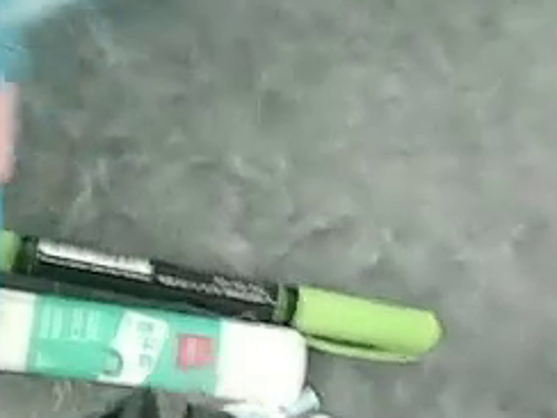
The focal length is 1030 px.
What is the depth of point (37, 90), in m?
0.280
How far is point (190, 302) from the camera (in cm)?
27.2
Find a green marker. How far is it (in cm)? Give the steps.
Location: (343, 323)
Opposite edges: (1, 255), (435, 342)
Size in the image = sqrt((435 - 1)^2 + (342 - 255)^2) = 443 px
Actual size: about 11.9 cm
Distance from the camera = focal length * actual size / size in the image = 1030 * 11.9 / 443 = 27.7 cm
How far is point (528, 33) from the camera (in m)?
0.309
